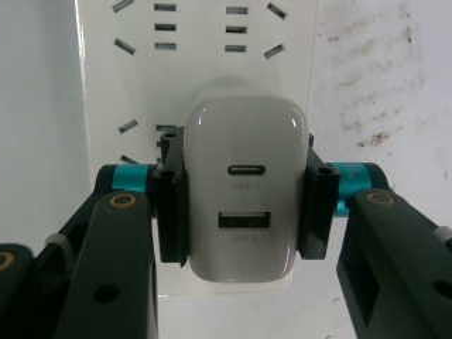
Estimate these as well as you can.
Out of the white USB charger at pixel (242, 191) and the white power strip at pixel (192, 64), which is closer in? Answer: The white USB charger
Please tell me how long the white USB charger at pixel (242, 191) is. Answer: 55 millimetres
Does the white USB charger at pixel (242, 191) surpass 20 millimetres in width? Answer: Yes
